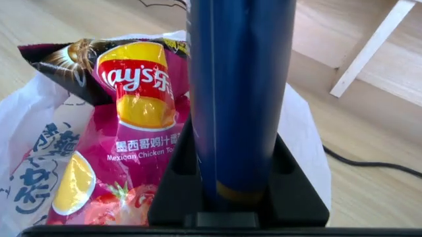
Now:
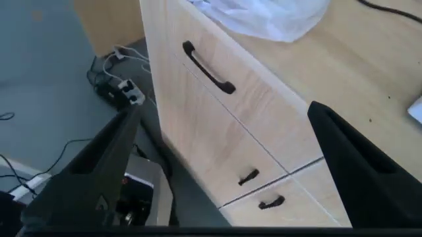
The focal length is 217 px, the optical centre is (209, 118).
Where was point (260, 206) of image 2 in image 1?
out of view
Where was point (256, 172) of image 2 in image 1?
out of view
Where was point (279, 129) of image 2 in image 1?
out of view
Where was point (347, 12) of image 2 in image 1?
[346, 203]
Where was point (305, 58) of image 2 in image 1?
out of view
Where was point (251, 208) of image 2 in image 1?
out of view
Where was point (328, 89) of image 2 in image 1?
out of view
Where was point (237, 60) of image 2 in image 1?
out of view
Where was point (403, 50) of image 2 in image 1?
out of view
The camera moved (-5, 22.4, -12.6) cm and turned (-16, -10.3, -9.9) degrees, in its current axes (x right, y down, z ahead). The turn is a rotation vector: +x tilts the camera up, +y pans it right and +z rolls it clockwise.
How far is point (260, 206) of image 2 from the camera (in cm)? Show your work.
Match in image 1: out of view, so can't triangulate
Depth ≈ 54.8 cm
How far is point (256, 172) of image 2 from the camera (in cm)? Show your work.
Match in image 1: out of view, so can't triangulate
Depth ≈ 46.9 cm
